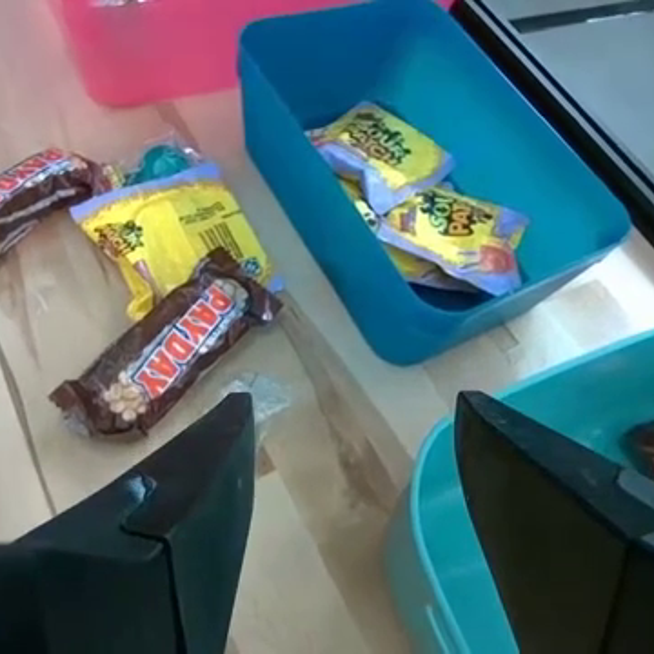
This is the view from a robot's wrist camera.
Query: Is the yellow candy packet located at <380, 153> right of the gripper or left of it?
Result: Right
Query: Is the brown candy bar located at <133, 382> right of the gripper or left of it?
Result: Left
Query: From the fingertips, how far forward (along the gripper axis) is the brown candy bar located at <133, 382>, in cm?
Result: 12.0 cm
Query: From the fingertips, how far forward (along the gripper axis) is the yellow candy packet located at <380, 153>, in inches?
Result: 9.8 in
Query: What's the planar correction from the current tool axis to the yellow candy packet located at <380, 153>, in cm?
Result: Right: 2.5 cm, up: 2.8 cm
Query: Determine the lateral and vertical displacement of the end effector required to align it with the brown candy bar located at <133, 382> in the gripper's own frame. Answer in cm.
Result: Left: 8.4 cm, down: 5.0 cm
